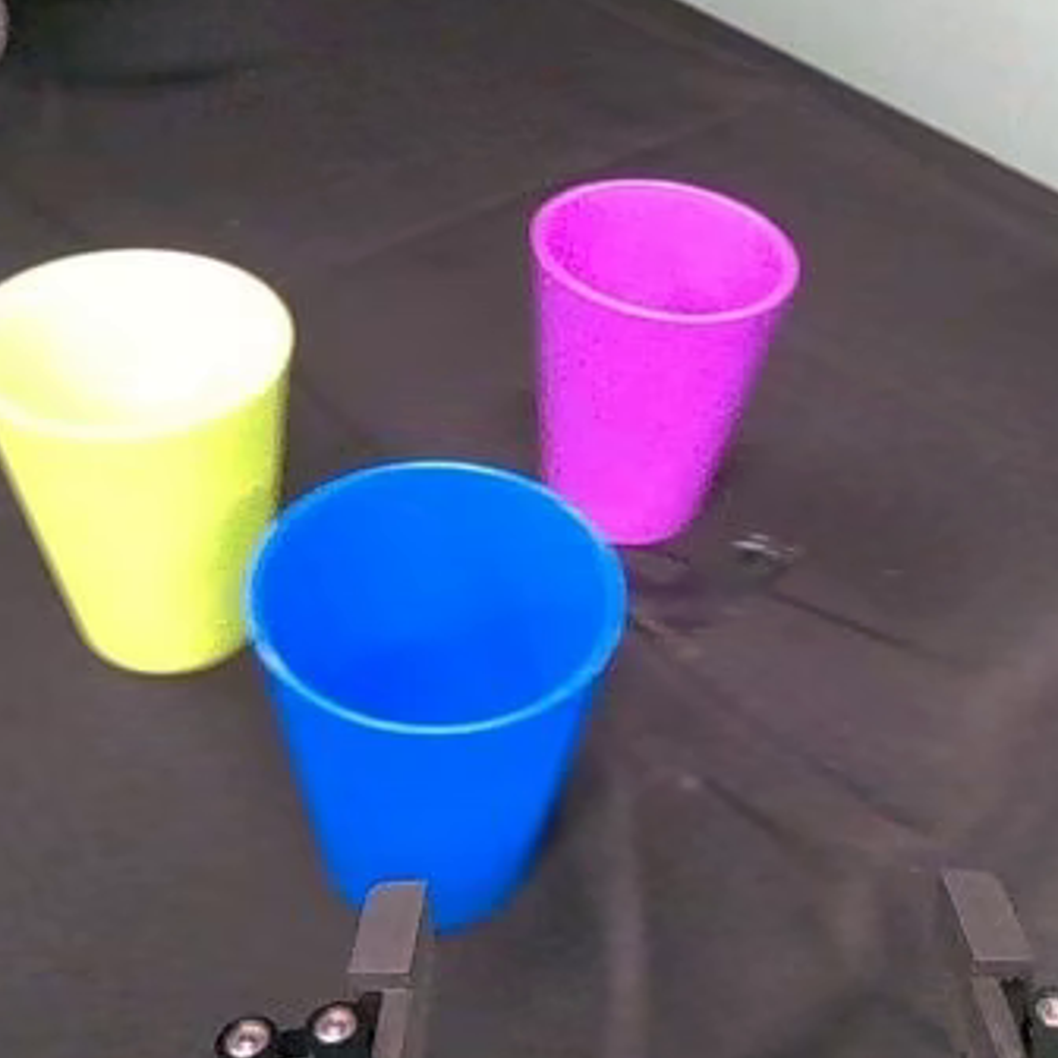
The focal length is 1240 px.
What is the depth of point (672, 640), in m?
0.318
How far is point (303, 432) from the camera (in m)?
0.360
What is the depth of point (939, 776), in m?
0.298
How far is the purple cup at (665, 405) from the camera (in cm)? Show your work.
Real span ≈ 9.3 cm
Edges: (665, 184), (665, 536)
Apparent span = 536 - 184 = 352 px
Distance = focal length × real span / apparent span = 1240 × 9.3 / 352 = 32.8 cm
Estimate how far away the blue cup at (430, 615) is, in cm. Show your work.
Real span ≈ 8.5 cm
Edges: (330, 871), (488, 469)
Apparent span = √((488 - 330)² + (871 - 469)²) = 432 px
Distance = focal length × real span / apparent span = 1240 × 8.5 / 432 = 24.4 cm
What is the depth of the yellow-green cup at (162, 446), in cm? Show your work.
Real span ≈ 5.9 cm
Edges: (25, 512), (284, 388)
Apparent span = √((284 - 25)² + (512 - 388)²) = 287 px
Distance = focal length × real span / apparent span = 1240 × 5.9 / 287 = 25.5 cm
